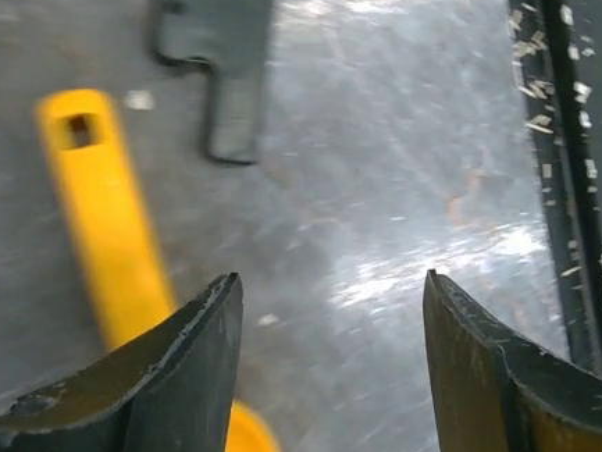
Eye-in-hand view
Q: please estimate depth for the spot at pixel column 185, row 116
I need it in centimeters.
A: Approximately 23.1 cm
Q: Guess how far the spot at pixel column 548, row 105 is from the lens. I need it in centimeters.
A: Approximately 24.8 cm
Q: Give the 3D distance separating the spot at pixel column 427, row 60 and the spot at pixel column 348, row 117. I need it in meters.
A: Approximately 0.040 m
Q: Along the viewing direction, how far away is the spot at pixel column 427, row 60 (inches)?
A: Approximately 9.3 in
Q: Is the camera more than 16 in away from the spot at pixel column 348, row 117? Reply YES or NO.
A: NO
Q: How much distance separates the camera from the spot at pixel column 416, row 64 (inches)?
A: Approximately 9.3 in
